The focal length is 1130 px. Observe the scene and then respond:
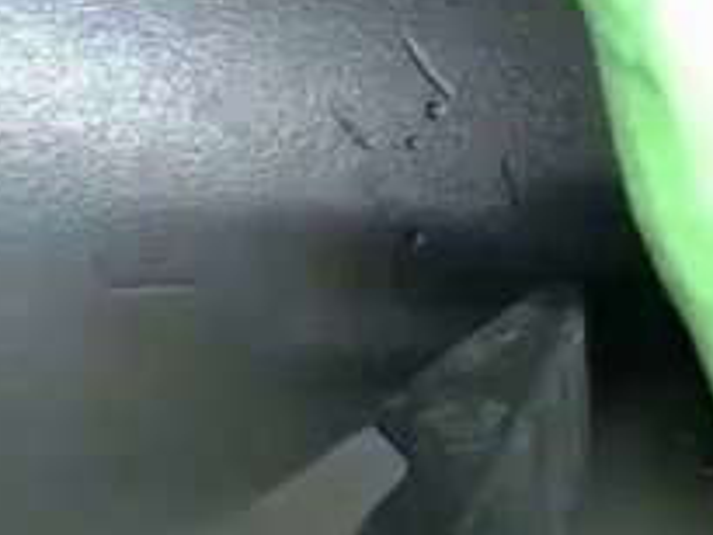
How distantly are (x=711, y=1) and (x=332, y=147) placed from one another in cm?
4.0

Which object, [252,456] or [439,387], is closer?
[439,387]

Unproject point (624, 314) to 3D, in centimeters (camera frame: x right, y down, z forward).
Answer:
(2.6, 0.5, 11.0)

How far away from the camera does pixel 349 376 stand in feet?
0.39

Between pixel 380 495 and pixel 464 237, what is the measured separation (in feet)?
0.16

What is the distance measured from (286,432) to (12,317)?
0.095 feet

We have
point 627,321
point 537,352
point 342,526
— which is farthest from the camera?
point 627,321

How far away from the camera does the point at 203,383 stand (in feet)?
0.40

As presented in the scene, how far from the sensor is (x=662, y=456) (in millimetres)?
113

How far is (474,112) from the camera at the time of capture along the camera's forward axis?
109mm

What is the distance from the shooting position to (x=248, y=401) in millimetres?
121

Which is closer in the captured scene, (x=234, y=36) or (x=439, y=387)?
(x=439, y=387)

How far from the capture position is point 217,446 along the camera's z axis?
4.83 inches

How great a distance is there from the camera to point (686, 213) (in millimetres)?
93

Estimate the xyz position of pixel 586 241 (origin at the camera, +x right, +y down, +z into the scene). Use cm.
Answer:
(2.2, -0.2, 10.9)

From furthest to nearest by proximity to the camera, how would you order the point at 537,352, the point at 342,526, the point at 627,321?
the point at 627,321, the point at 537,352, the point at 342,526

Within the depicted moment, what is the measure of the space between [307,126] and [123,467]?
39 mm

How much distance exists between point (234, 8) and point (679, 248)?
0.05m

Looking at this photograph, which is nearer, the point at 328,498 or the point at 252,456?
the point at 328,498

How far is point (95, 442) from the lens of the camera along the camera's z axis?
12.4 centimetres

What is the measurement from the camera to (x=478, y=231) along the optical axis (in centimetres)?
11.2

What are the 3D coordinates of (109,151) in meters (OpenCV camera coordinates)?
(-0.023, -0.012, 0.117)
